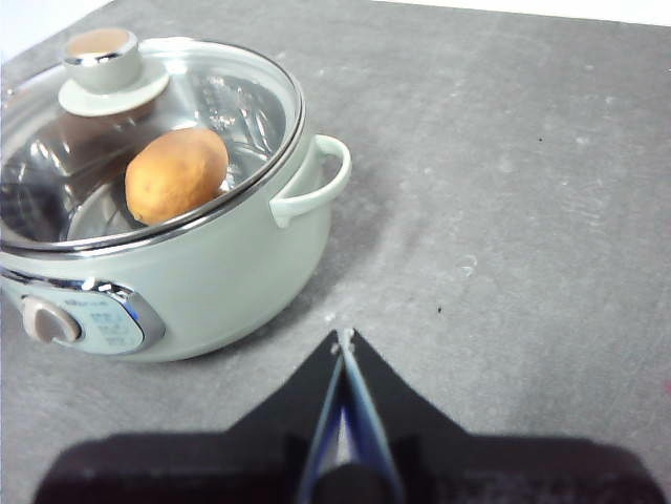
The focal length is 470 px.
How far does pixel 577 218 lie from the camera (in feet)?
1.350

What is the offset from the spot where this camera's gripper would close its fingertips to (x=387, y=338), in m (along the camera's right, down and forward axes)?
(0.033, 0.041, 0.222)

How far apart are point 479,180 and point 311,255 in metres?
0.199

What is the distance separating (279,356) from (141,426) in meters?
0.105

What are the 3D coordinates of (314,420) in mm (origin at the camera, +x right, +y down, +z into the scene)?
(-5, 30, 82)

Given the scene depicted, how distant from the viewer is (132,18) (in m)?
0.818

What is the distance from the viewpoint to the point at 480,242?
407 mm

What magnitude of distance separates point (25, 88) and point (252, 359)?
10.47 inches

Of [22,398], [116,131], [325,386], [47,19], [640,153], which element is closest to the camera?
[325,386]

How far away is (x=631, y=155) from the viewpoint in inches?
17.91

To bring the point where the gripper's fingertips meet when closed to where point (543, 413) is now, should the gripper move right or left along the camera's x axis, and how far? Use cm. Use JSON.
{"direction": "right", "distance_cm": 12.9}

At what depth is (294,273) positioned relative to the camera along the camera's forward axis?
343mm

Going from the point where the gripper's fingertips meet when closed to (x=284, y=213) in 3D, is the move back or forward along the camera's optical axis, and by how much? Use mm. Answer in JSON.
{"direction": "forward", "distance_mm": 160}

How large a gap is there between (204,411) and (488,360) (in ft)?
0.666

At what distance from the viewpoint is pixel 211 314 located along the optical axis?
30.9 cm

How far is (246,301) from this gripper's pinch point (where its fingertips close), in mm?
197

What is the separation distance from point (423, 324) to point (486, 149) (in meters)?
0.221

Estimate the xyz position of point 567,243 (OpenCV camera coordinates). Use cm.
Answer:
(18.7, -0.6, 39.6)

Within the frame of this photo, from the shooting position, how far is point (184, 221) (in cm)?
26.6

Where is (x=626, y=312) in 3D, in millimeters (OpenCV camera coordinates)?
(207, 45, 348)

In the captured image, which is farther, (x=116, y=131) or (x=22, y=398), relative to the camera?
(x=116, y=131)

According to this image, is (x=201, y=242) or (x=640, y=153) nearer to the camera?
(x=201, y=242)

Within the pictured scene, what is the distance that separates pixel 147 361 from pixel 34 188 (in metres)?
0.157

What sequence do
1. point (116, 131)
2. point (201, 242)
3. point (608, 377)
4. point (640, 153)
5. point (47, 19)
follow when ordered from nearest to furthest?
point (201, 242) < point (608, 377) < point (116, 131) < point (640, 153) < point (47, 19)

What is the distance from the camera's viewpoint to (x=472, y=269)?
15.33 inches

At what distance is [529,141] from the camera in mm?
487

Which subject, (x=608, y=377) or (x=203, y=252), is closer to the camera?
(x=203, y=252)
